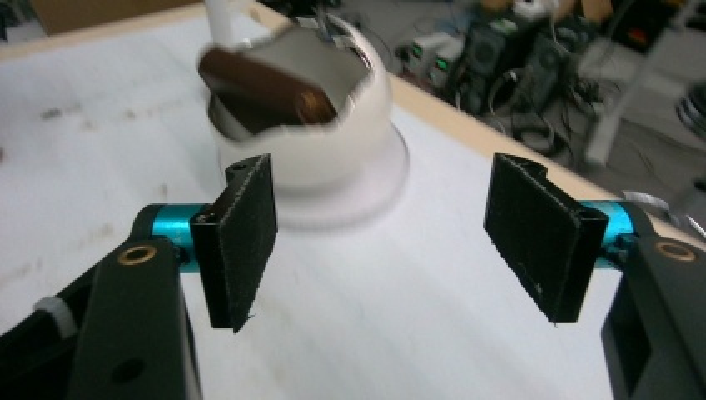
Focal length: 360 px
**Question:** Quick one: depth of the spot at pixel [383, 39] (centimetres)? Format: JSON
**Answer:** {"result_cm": 203.2}

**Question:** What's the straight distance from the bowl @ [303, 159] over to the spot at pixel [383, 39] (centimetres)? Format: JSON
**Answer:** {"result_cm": 201.2}

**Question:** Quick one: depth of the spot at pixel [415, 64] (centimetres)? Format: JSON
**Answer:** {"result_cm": 170.7}

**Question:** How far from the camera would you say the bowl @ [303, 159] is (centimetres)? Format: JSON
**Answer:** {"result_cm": 23.6}

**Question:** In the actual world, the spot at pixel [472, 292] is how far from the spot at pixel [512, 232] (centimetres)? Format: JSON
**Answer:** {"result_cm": 16.1}

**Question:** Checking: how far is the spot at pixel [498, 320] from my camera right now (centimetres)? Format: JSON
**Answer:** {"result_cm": 23.7}

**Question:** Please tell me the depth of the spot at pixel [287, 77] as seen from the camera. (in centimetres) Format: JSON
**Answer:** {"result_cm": 22.2}

